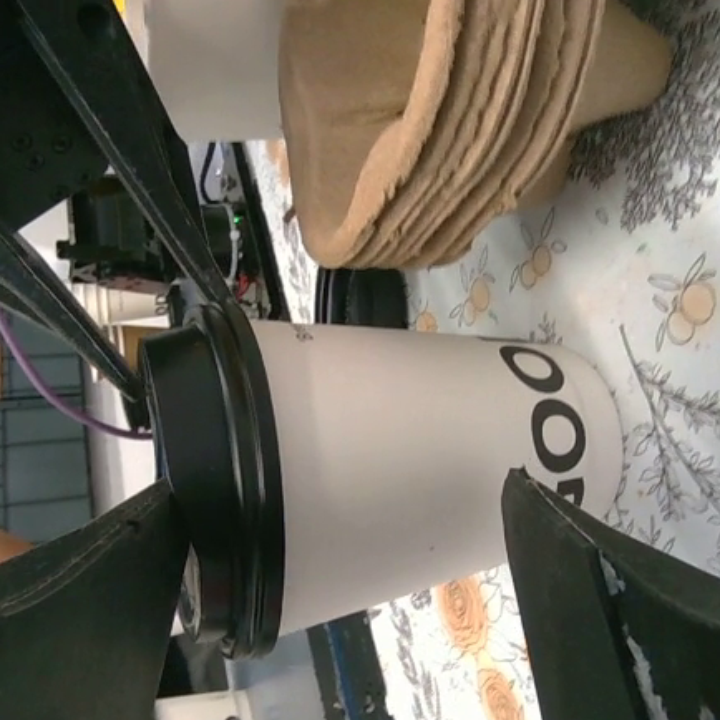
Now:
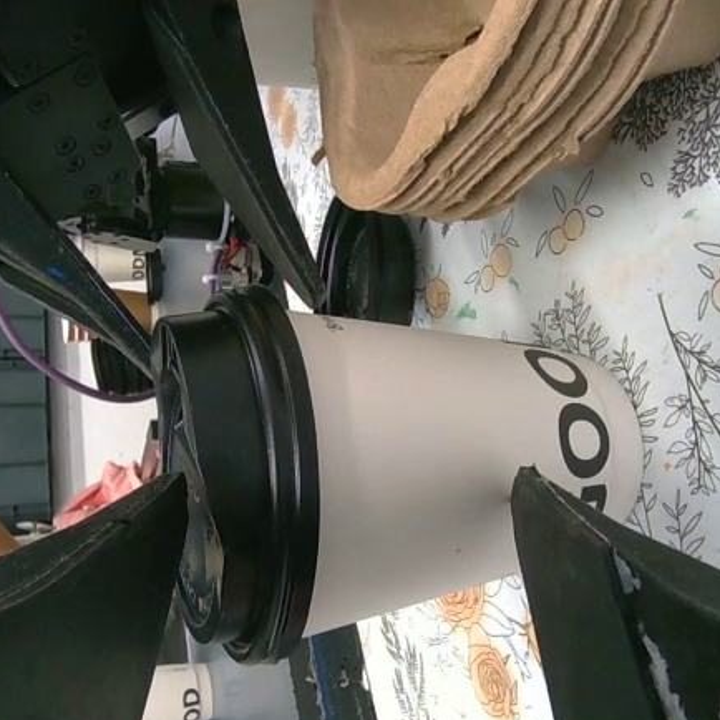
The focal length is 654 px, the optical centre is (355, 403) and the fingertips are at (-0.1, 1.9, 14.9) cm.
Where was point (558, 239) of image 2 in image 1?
[528, 274]
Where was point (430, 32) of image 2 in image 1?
[386, 90]
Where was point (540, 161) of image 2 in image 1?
[483, 216]
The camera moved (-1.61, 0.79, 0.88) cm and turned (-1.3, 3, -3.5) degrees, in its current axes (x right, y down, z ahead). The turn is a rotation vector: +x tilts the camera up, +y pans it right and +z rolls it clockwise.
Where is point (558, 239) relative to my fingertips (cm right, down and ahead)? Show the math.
Match in image 1: (528, 274)
Lens distortion: small
With the camera's turn undone = (528, 274) rotated by (1.3, -3, 3.5) degrees = (500, 270)
Parallax in x = 500 − 558 = -58 px
Pixels from centre = 500 − 355 = 145 px
Depth = (focal length × move right − pixels from centre × move ahead) / parallax = (654 × (-1.61) − 145 × 0.88) / (-58) = (-1052.94 − 127.6) / (-58) = -1180.54 / (-58) = 20.4 cm
Right of the camera = (x − centre x) × depth / focal length = (558 − 355) × 20.4 / 654 = 6.3 cm
Down from the camera = (y − centre y) × depth / focal length = (239 − 403) × 20.4 / 654 = -5.1 cm
Offset = (right, down, depth) − fingertips = (6.3, -5.1, 20.4) − (-0.1, 1.9, 14.9) = (6.4, -7.0, 5.5) cm
If I closed now, would that point be between the fingertips? no
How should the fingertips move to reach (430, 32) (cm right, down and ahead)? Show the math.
Match in image 1: (386, 90)
Lens distortion: small
With the camera's turn undone = (386, 90) rotated by (1.3, -3, 3.5) degrees = (372, 74)
Parallax in x = 372 − 430 = -58 px
Pixels from centre = 372 − 355 = 17 px
Depth = (focal length × move right − pixels from centre × move ahead) / parallax = (654 × (-1.61) − 17 × 0.88) / (-58) = (-1052.94 − 14.96) / (-58) = -1067.9 / (-58) = 18.4 cm
Right of the camera = (x − centre x) × depth / focal length = (430 − 355) × 18.4 / 654 = 2.1 cm
Down from the camera = (y − centre y) × depth / focal length = (32 − 403) × 18.4 / 654 = -10.4 cm
Offset = (right, down, depth) − fingertips = (2.1, -10.4, 18.4) − (-0.1, 1.9, 14.9) = (2.2, -12.3, 3.5) cm
If I closed now, would that point be between the fingertips? no
